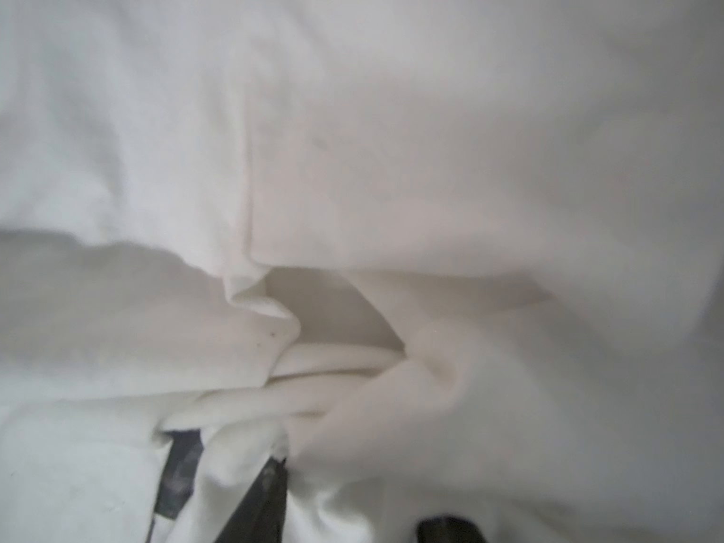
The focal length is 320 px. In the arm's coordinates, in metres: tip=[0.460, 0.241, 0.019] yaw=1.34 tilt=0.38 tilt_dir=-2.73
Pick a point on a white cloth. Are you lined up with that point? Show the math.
White cloth: pixel (503, 172)
Where the gripper would land: (341, 468)
Gap right in the image: about 0.039 m
Gap up in the image: about 0.077 m
Image right, in the arm's axes = (cos(yaw), sin(yaw)) = (cos(1.34), sin(1.34)) = (0.229, 0.973)
Image up, in the arm's axes = (-sin(yaw), cos(yaw)) = (-0.973, 0.229)
Move = gap right * image right + gap up * image up = 0.039 * (0.229, 0.973) + 0.077 * (-0.973, 0.229) = (-0.066, 0.056) m
Target = tip + move = (0.460, 0.241) + (-0.066, 0.056) = (0.394, 0.297) m
Length of the move = sqrt((-0.066)^2 + 0.056^2) = 0.087 m
Lined up (within 0.02 m)? 0.087 >= 0.02, so no
